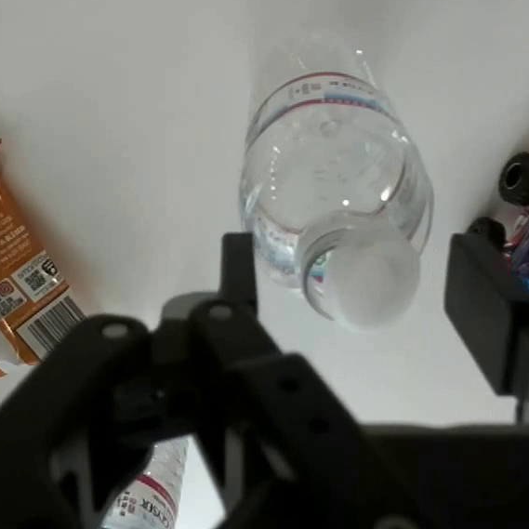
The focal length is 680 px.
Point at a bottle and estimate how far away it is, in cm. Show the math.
Position in the image: (334, 195)
Endpoints: (244, 167), (432, 191)
Size in the image = √((432 - 244)² + (191 - 167)²) = 190 px
True size ≈ 6.2 cm
Distance = focal length · true size / size in the image = 680 · 6.2 / 190 = 22.2 cm
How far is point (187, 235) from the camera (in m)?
0.39
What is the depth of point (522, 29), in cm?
33.1
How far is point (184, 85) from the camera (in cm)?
35.3
